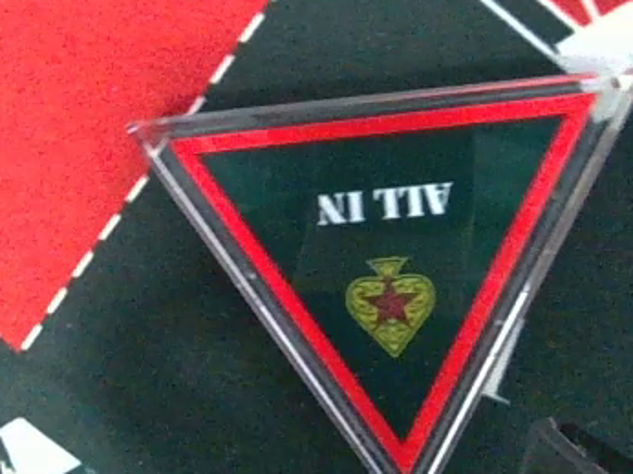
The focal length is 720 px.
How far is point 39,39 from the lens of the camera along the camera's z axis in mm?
108

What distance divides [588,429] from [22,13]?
0.352ft

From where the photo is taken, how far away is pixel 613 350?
0.357 ft

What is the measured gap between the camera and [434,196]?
0.107 m

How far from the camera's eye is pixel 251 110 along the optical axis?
0.349ft

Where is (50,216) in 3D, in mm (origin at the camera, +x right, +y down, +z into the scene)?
(-43, -3, 111)

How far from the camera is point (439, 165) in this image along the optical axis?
0.106 meters

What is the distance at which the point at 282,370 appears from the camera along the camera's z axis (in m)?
0.112

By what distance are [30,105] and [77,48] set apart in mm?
12

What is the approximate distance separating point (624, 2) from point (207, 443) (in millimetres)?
90

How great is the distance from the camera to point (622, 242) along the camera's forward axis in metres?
0.107

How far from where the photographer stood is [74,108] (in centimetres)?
10.9

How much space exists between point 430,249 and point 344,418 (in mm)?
29

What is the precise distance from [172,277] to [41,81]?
1.47 inches

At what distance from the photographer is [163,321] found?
11.2 cm

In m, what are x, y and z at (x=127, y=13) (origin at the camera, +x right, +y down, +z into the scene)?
(-0.029, -0.035, 0.107)

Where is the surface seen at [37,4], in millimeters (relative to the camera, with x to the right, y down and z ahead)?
(-44, -37, 107)

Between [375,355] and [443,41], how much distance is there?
0.156 feet
